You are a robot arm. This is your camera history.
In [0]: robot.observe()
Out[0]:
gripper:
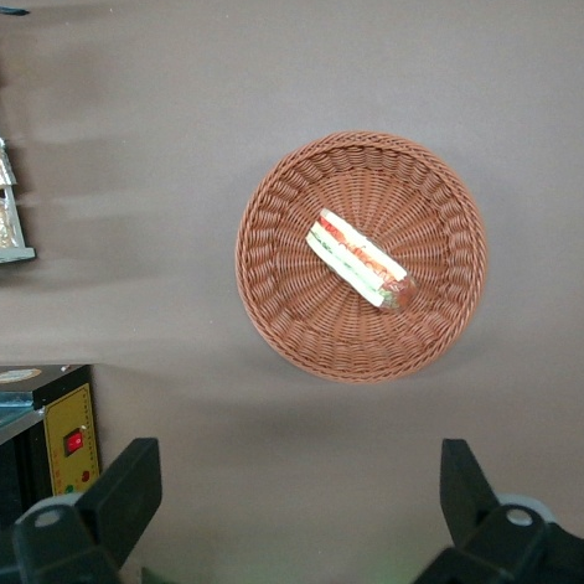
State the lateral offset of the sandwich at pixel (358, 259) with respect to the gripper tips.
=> Right 34 millimetres.
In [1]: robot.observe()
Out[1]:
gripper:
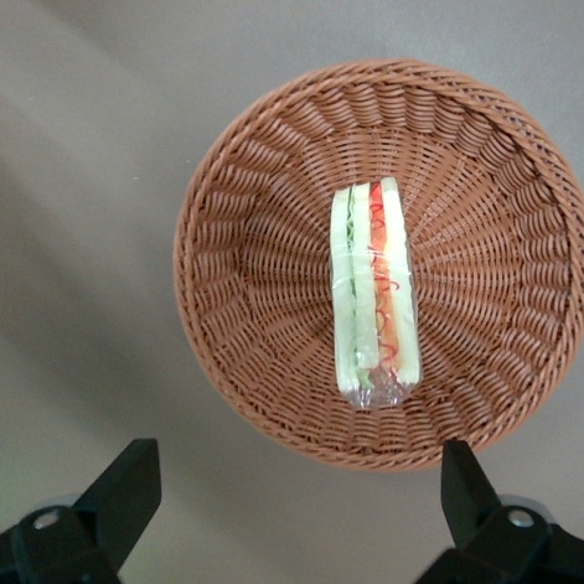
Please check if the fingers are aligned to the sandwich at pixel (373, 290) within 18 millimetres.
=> No.
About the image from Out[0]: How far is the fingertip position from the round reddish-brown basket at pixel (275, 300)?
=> About 448 millimetres.
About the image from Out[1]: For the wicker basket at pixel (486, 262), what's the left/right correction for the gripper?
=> Right 124 millimetres.
